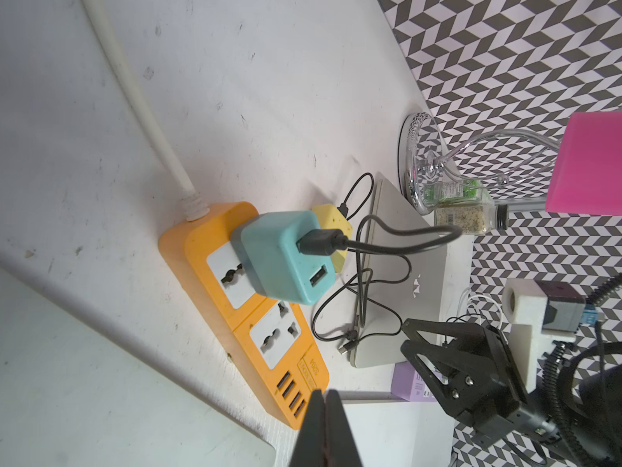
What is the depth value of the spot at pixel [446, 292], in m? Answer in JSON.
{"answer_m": 0.620}
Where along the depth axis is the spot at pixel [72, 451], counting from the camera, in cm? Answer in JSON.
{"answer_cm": 11.5}
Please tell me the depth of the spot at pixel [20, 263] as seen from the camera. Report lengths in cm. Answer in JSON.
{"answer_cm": 10.7}
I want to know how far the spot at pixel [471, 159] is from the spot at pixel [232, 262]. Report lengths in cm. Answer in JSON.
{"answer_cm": 68.1}
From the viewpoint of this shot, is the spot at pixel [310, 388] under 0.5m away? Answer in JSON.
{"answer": true}
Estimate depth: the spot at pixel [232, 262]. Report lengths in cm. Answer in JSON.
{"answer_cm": 14.9}
